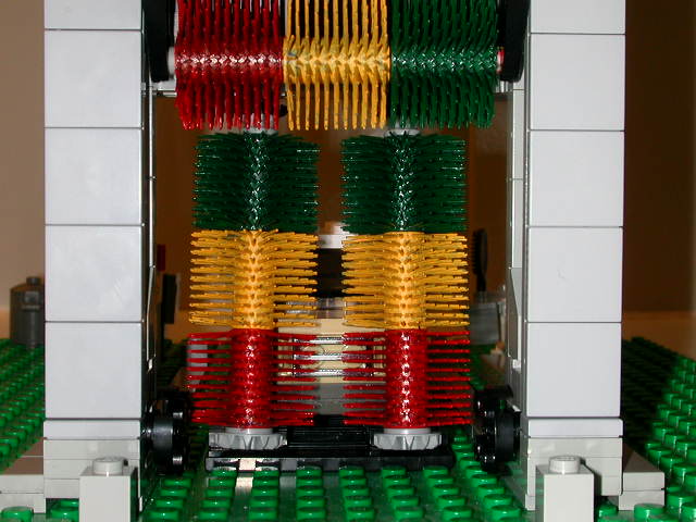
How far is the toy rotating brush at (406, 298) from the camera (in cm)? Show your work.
Edges: (402, 134), (406, 428)
Real size across the view: about 6.0 cm
Apparent size = sqrt((406 - 402)^2 + (428 - 134)^2) = 294 px
Focal length: about 1290 px
Distance from the camera = focal length * real size / apparent size = 1290 * 6.0 / 294 = 26.3 cm
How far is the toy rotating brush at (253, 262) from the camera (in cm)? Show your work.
Edges: (256, 132), (251, 429)
Real size across the view: about 6.0 cm
Apparent size = sqrt((256 - 251)^2 + (429 - 132)^2) = 297 px
Distance from the camera = focal length * real size / apparent size = 1290 * 6.0 / 297 = 26.1 cm
